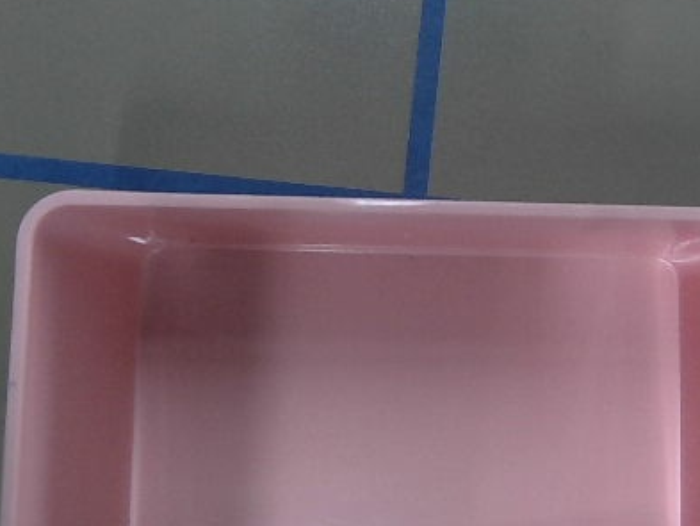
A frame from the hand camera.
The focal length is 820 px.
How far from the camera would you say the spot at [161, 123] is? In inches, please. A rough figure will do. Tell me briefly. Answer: Seen from the camera, the spot at [161, 123] lies at a depth of 14 in.
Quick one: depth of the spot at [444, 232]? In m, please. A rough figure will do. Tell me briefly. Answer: From the lens, the spot at [444, 232] is about 0.29 m away.
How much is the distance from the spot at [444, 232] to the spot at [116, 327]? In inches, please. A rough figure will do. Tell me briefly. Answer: Between the spot at [444, 232] and the spot at [116, 327], the distance is 5 in.
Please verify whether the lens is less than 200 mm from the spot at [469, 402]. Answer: No.
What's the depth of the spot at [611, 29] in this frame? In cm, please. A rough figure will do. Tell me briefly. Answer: The spot at [611, 29] is at a depth of 35 cm.
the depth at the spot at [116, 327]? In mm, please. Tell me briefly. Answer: The camera is separated from the spot at [116, 327] by 315 mm.
